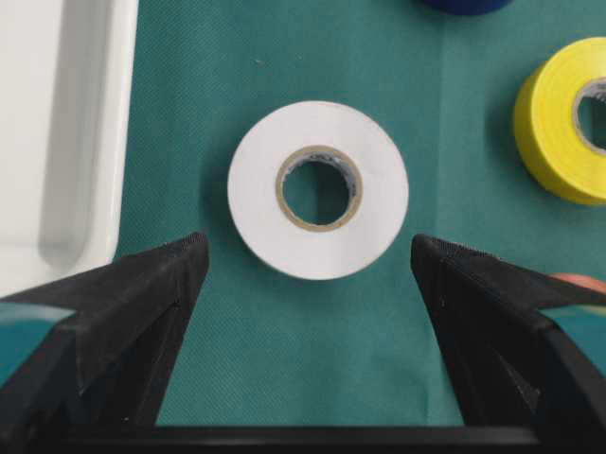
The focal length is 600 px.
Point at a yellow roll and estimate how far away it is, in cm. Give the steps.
Position in the image: (549, 132)
Opposite edges: (559, 50), (559, 196)
Size in the image = 196 - 50 = 146 px
True size: about 6.6 cm
Depth = focal length * true size / size in the image = 600 * 6.6 / 146 = 27.1 cm
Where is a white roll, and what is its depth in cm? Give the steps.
Position in the image: (383, 202)
Opposite edges: (227, 190), (408, 190)
Size in the image = 408 - 227 = 181 px
True size: about 7.6 cm
Depth = focal length * true size / size in the image = 600 * 7.6 / 181 = 25.2 cm
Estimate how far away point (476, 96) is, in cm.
28.5
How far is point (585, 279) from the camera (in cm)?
25.6
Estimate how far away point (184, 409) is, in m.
0.25
